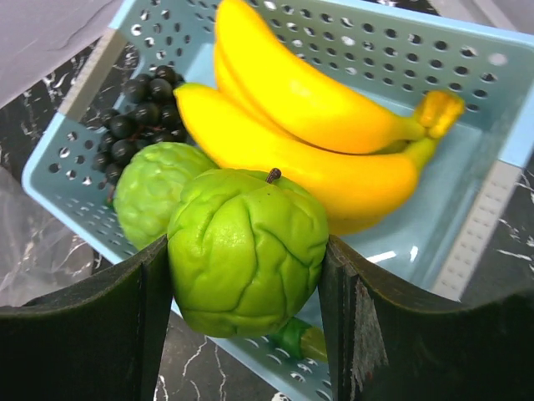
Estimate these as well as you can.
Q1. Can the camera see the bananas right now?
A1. Yes.

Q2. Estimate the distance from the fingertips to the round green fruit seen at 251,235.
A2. Around 1.6 inches to the round green fruit seen at 251,235.

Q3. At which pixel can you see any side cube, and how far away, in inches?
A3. I'd need a view that shows the side cube, and this one doesn't.

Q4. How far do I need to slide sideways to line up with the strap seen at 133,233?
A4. No strap in view, so I can't say.

